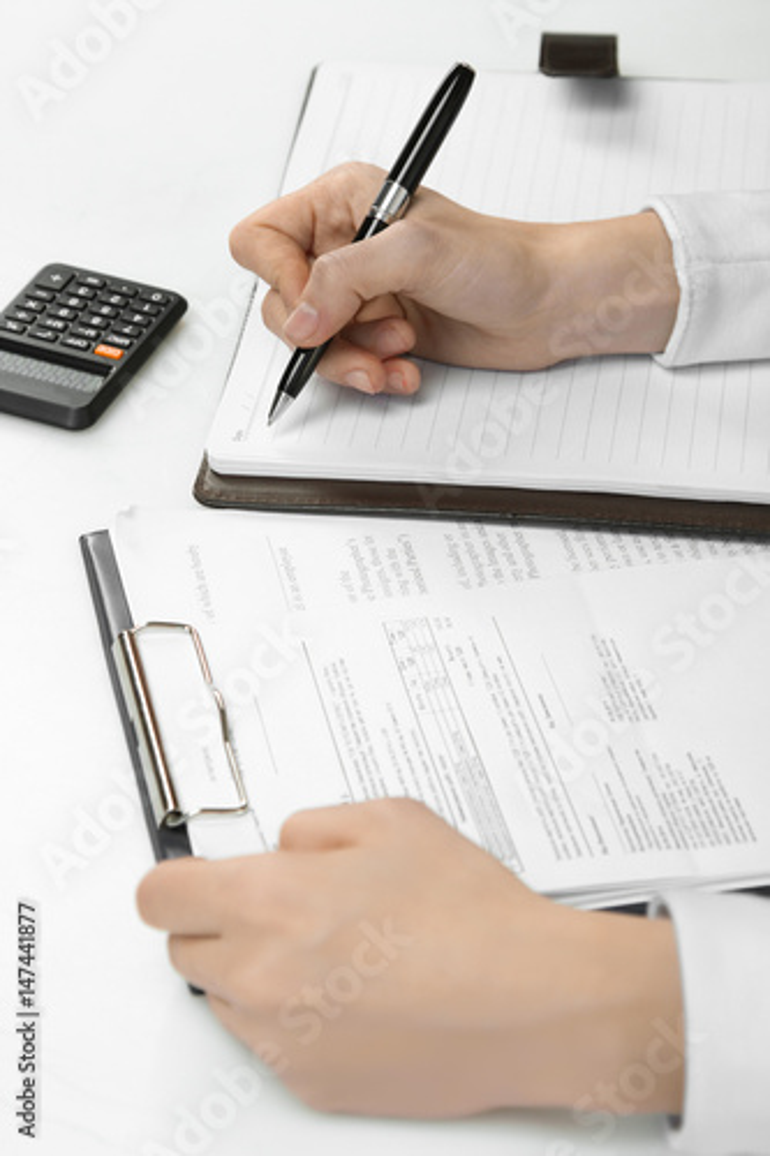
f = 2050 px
Q1. Depth to the clipboard at (x=146, y=713), please.
A1. ~66.5 centimetres.

Q2. Depth to the metal clipboard clip at (x=158, y=731), please.
A2. ~66.1 centimetres.

Q3. Depth to the black pen at (x=389, y=209), please.
A3. ~76.7 centimetres.

Q4. Depth to the point at (x=232, y=21), please.
A4. ~101.8 centimetres.

Q5. Depth to the point at (x=1, y=264), please.
A5. ~85.8 centimetres.

